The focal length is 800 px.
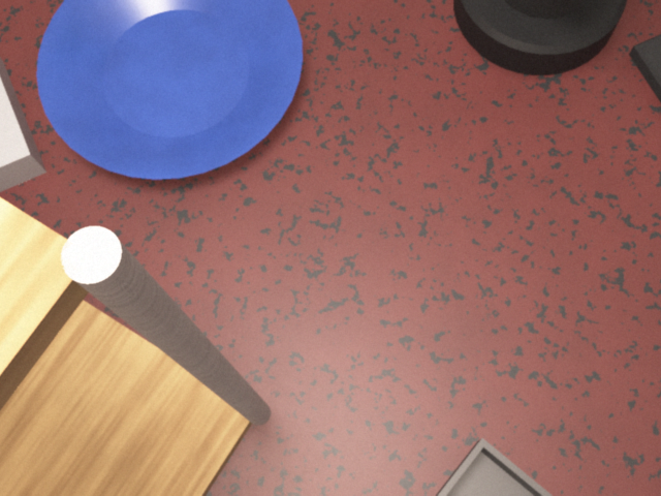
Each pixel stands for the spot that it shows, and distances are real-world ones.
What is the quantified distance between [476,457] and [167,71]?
1.097ft

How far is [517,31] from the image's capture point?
20.92 inches

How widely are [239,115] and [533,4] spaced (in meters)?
0.210

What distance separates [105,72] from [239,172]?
0.123m

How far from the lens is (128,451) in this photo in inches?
18.83

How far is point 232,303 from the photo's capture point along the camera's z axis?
1.695 feet

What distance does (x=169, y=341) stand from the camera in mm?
262

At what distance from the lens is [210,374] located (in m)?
0.324

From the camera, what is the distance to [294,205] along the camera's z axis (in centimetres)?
53.6

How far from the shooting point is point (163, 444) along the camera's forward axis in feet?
1.570

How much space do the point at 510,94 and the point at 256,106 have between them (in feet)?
0.581

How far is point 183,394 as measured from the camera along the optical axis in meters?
0.488

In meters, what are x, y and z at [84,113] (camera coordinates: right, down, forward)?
(-0.168, -0.092, 0.552)

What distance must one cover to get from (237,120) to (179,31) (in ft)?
0.286

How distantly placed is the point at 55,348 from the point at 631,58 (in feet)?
1.424

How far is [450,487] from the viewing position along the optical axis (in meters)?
0.451

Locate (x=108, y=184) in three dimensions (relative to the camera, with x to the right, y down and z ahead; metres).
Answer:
(-0.150, -0.043, 0.548)

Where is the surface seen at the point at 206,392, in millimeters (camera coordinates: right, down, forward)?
(-75, 87, 487)
